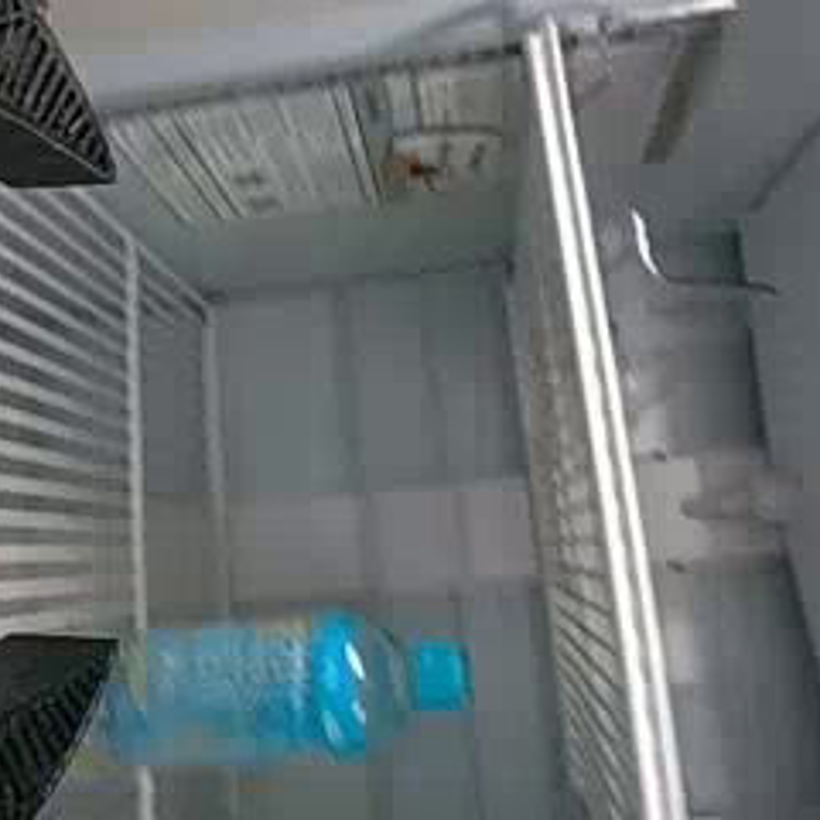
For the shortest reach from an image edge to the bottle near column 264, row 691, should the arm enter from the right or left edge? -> left
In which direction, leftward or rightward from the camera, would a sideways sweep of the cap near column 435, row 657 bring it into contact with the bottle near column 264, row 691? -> leftward
